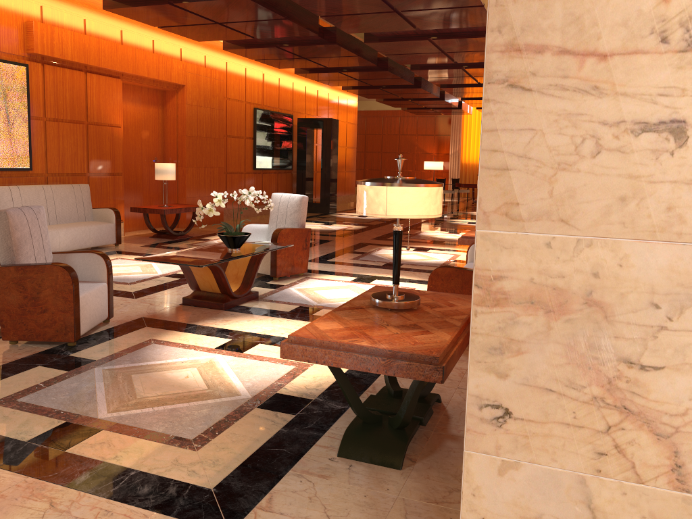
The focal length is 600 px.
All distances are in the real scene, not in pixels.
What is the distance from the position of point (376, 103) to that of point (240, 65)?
14311 millimetres

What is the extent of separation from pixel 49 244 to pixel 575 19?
14.6 feet

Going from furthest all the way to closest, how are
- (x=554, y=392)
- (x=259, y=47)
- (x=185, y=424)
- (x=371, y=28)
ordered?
(x=259, y=47), (x=371, y=28), (x=185, y=424), (x=554, y=392)

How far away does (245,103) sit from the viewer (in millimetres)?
13746

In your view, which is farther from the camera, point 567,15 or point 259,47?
point 259,47

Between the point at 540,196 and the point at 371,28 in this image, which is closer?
the point at 540,196

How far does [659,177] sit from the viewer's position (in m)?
1.38

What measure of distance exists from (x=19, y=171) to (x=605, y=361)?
8.62 metres

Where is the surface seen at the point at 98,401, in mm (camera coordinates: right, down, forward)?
(-1386, 927, 3352)

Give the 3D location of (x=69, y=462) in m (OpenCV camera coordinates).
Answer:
(-1.23, 1.01, 2.67)

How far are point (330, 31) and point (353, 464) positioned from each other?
8369 mm

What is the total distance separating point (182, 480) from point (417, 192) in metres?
1.68

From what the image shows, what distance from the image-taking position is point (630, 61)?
4.51 feet

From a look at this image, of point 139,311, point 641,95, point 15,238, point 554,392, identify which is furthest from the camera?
point 139,311

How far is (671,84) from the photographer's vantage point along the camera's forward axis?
135 cm

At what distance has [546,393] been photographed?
4.98ft

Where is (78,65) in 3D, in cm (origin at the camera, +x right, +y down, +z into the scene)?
(-407, -259, 911)

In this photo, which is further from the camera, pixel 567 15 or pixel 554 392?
pixel 554 392

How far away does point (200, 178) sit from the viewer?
12.0 metres

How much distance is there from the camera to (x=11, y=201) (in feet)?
25.6

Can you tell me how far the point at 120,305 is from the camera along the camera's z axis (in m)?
5.50

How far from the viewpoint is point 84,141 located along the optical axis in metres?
9.33

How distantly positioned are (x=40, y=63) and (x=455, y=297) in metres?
7.57
